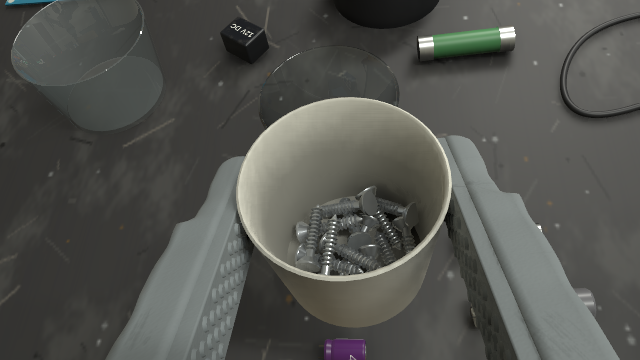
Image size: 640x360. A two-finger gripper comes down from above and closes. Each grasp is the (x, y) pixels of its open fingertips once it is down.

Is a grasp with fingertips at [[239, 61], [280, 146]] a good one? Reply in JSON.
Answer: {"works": false, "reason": "finger_hits_object"}

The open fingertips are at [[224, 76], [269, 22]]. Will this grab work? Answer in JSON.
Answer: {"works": true}

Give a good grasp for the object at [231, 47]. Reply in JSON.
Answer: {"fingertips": [[225, 67], [268, 28]]}

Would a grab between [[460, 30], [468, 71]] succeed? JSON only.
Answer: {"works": true}

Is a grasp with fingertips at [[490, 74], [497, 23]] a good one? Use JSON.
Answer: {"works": true}

